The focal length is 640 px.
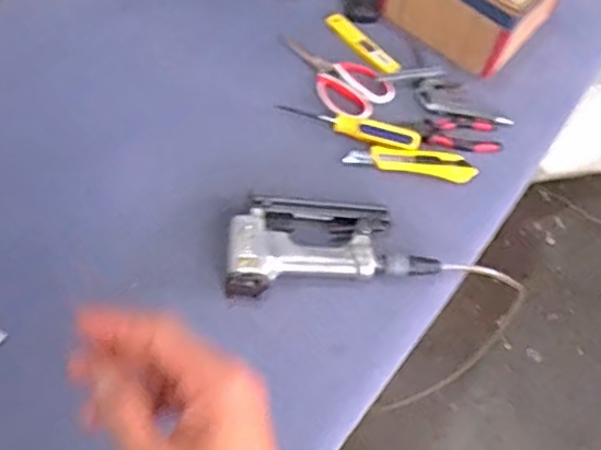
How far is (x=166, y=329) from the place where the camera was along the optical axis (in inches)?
12.12

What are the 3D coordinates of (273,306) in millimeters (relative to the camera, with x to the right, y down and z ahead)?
(-32, 95, 749)

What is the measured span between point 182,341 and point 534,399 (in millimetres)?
1406

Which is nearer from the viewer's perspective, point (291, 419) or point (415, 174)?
point (291, 419)

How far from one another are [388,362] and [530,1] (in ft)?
1.773

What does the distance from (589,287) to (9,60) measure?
1.464 metres

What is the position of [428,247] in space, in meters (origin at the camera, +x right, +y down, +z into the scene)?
(0.163, 0.029, 0.807)

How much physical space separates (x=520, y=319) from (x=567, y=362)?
154 mm

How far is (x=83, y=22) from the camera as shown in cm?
97.4

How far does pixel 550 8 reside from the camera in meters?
1.009

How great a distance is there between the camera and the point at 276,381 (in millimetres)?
727

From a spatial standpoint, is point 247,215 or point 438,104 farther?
point 438,104

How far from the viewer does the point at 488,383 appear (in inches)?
60.43

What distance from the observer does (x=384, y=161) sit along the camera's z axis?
0.861 m

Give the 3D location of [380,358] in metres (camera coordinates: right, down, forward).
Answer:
(0.093, 0.155, 0.735)

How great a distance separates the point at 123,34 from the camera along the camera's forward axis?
0.960m

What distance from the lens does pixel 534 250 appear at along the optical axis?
5.625 feet

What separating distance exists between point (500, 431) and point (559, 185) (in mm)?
738

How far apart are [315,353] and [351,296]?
7.9cm

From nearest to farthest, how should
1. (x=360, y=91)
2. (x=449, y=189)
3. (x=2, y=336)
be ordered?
(x=2, y=336) → (x=449, y=189) → (x=360, y=91)

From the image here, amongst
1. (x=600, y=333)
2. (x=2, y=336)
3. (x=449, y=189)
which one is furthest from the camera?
(x=600, y=333)

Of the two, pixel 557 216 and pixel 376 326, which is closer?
pixel 376 326

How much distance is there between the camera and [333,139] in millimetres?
872
